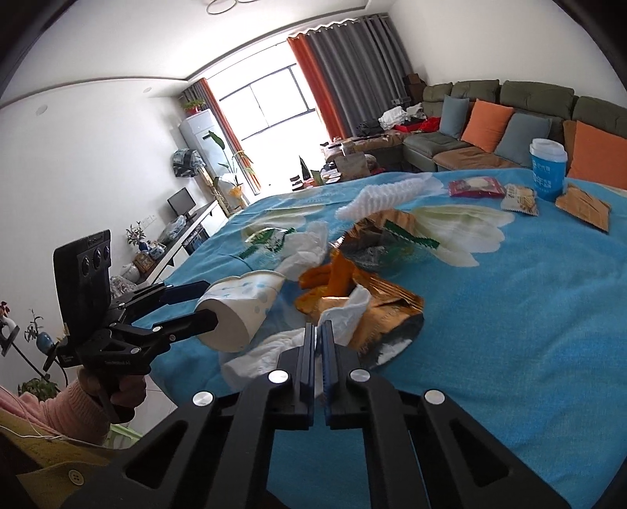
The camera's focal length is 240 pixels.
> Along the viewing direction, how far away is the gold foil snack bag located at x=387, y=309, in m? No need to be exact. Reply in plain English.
The gold foil snack bag located at x=387, y=309 is at a depth of 0.15 m.
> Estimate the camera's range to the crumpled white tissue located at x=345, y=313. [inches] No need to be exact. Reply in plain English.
From the lens, the crumpled white tissue located at x=345, y=313 is about 5 in away.
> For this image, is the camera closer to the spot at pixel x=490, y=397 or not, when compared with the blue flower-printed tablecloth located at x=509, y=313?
Yep
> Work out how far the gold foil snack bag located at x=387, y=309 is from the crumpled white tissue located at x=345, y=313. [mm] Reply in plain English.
The straight-line distance between the gold foil snack bag located at x=387, y=309 and the crumpled white tissue located at x=345, y=313 is 38 mm.
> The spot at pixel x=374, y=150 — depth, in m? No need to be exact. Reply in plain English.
From the viewpoint of this photo, the spot at pixel x=374, y=150 is 2.06 m away.
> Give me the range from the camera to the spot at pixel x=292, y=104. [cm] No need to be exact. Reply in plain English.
The distance between the lens and the spot at pixel x=292, y=104 is 323 cm.
